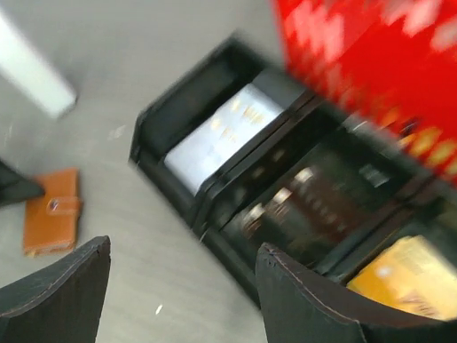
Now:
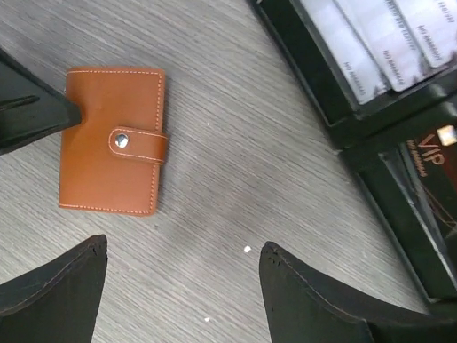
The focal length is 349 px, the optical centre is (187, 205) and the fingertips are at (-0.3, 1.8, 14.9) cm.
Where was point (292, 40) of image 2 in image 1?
[155, 177]
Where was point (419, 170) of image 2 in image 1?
[245, 236]
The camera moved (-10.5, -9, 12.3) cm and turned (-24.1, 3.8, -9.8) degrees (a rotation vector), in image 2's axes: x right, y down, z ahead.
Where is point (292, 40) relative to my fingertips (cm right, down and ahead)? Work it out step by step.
In image 1: (155, 177)
Lens distortion: small
Without the rotation = (155, 177) rotated by (24.1, -3.8, 9.8) degrees = (145, 5)
Disparity in x = 145 - 292 = -147 px
Pixels from centre = 145 - 187 = -42 px
Depth = (focal length × move right - pixels from centre × move ahead) / disparity = (349 × (-10.5) - (-42) × 12.3) / (-147) = (-3664.5 - (-516.6)) / (-147) = -3147.9 / (-147) = 21.4 cm
Right of the camera = (x - centre x) × depth / focal length = (292 - 187) × 21.4 / 349 = 6.4 cm
Down from the camera = (y - centre y) × depth / focal length = (40 - 205) × 21.4 / 349 = -10.1 cm
From the fingertips = (right, down, depth) - fingertips = (6.4, -10.1, 21.4) - (-0.3, 1.8, 14.9) = (6.7, -11.9, 6.5) cm
Between the fingers? no
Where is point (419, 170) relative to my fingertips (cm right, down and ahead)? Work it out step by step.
In image 1: (245, 236)
Lens distortion: small
Without the rotation = (245, 236) rotated by (24.1, -3.8, 9.8) degrees = (230, 94)
Disparity in x = 230 - 419 = -189 px
Pixels from centre = 230 - 187 = 43 px
Depth = (focal length × move right - pixels from centre × move ahead) / disparity = (349 × (-10.5) - 43 × 12.3) / (-189) = (-3664.5 - 528.9) / (-189) = -4193.4 / (-189) = 22.2 cm
Right of the camera ≈ 14.9 cm
Down from the camera ≈ -2.3 cm
From the fingertips = (right, down, depth) - fingertips = (14.9, -2.3, 22.2) - (-0.3, 1.8, 14.9) = (15.2, -4.1, 7.3) cm
Between the fingers? no
